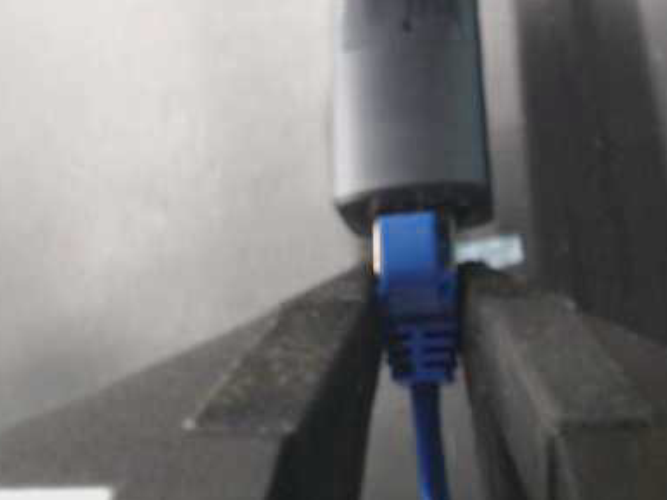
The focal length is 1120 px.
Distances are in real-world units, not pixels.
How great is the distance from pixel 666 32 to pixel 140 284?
114 millimetres

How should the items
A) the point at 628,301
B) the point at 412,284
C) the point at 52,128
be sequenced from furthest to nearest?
the point at 52,128 → the point at 628,301 → the point at 412,284

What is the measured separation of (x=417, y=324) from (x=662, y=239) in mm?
65

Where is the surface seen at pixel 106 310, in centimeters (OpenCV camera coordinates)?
(-4.5, 1.2, 22.7)

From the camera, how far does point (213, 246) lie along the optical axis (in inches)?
8.84

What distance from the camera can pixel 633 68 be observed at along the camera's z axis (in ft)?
0.692

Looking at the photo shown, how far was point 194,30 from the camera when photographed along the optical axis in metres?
0.241

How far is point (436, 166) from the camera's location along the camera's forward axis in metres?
0.157

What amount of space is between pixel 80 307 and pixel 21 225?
0.024 meters

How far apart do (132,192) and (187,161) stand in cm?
1.3

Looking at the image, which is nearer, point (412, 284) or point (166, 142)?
point (412, 284)

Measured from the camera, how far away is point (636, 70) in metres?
0.211

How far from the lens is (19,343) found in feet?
0.752

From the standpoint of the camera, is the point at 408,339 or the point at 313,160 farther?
the point at 313,160

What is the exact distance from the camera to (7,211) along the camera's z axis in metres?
0.240

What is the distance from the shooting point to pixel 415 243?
0.154 m

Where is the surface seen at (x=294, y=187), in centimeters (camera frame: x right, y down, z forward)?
(-0.8, -1.2, 22.4)

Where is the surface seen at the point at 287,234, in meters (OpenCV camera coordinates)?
(-0.009, -0.003, 0.221)

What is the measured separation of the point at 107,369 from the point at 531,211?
87mm

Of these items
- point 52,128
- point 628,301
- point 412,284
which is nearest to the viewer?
point 412,284

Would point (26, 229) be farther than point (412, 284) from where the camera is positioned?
Yes

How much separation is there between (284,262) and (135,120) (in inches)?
1.87

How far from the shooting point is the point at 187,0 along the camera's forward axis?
0.244 m
